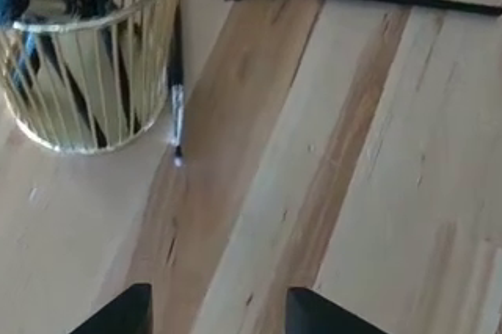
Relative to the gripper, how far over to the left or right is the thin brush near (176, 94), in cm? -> left 1.4
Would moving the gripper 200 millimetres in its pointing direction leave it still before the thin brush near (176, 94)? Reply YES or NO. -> NO.
